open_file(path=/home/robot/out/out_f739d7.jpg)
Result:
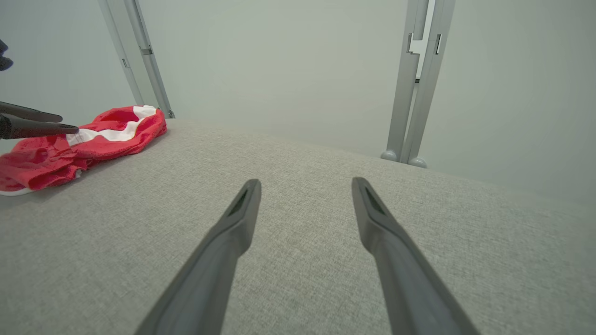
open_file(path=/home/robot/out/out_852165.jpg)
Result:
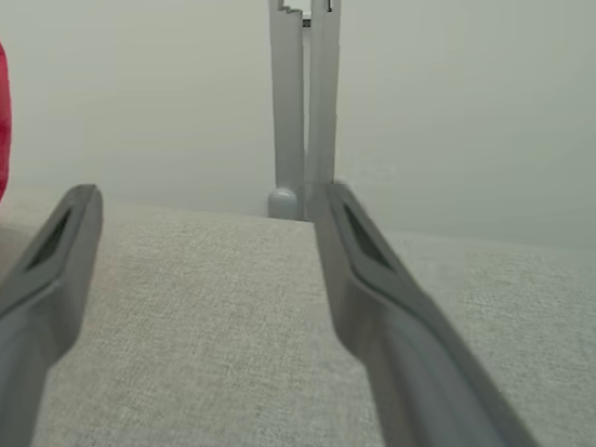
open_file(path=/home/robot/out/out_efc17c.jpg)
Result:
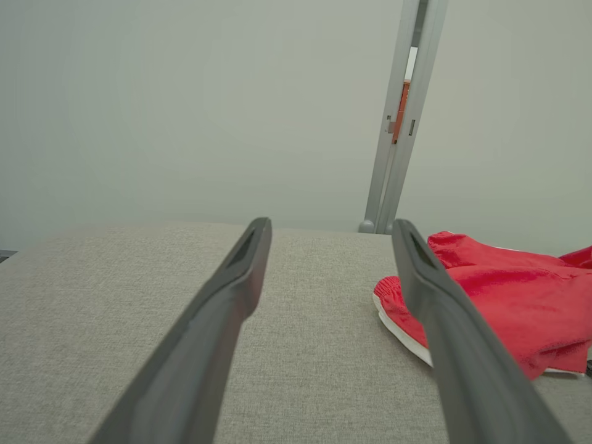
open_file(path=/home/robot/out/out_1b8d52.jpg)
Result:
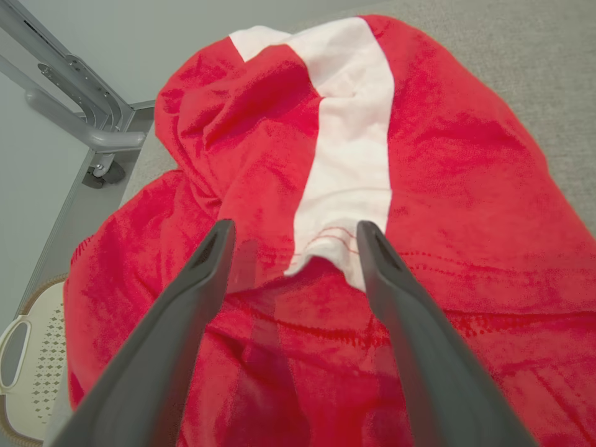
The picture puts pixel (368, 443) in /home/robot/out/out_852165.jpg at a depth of 9.3 inches.
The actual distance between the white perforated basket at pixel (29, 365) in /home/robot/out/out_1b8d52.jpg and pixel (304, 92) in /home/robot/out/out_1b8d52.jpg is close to 24.1 inches.
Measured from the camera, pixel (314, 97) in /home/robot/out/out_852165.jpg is 25.1 inches away.
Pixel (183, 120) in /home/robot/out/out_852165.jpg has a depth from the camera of 27.1 inches.
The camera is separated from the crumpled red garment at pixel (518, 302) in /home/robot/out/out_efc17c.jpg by 10.2 inches.
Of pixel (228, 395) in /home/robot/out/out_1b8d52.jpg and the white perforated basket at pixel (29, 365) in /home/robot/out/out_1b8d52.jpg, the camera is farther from the white perforated basket at pixel (29, 365) in /home/robot/out/out_1b8d52.jpg.
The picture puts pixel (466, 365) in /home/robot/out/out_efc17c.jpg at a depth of 2.3 inches.
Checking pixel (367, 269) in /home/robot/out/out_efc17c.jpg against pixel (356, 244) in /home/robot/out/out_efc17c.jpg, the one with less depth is pixel (367, 269) in /home/robot/out/out_efc17c.jpg.
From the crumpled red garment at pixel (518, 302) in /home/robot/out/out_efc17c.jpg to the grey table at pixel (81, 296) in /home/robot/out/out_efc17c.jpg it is 16.4 inches.
